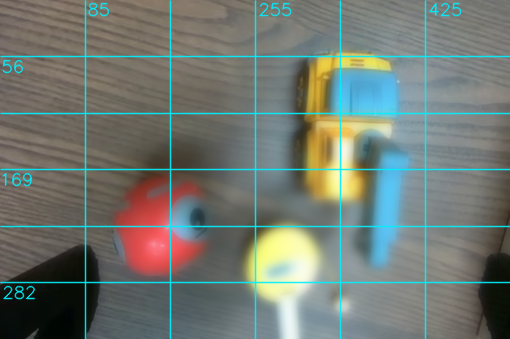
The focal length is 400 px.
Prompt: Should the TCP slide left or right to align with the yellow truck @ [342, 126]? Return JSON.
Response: {"value": "right"}

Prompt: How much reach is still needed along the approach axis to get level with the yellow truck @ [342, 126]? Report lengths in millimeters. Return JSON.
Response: {"value_mm": 132}

